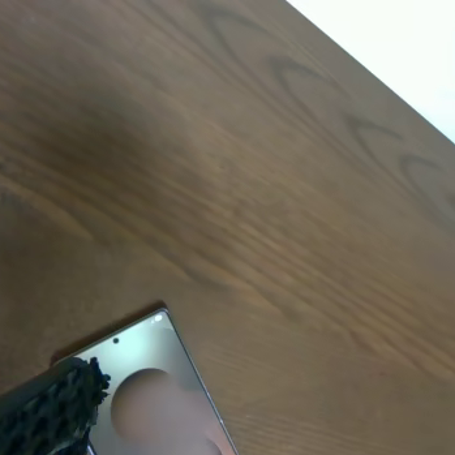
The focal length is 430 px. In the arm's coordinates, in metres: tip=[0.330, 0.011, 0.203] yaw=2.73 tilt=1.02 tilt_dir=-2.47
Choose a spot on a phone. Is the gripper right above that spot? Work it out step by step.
Phone: pixel (159, 429)
Where the gripper would land: (72, 397)
Error right in the picture ~ 0.052 m
Error up in the picture ~ -0.017 m
Picture right, in the arm's axes = (cos(yaw), sin(yaw)) = (cos(2.73), sin(2.73)) = (-0.916, 0.400)
Picture up, in the arm's axes = (-sin(yaw), cos(yaw)) = (-0.400, -0.916)
Move = error right * picture right + error up * picture up = 0.052 * (-0.916, 0.400) + (-0.017) * (-0.400, -0.916) = (-0.041, 0.036) m
Goal = tip + move = (0.330, 0.011) + (-0.041, 0.036) = (0.289, 0.047) m
Distance to move = sqrt((-0.041)**2 + 0.036**2) = 0.055 m
Lined up (within 0.02 m)? 0.055 >= 0.02, so no
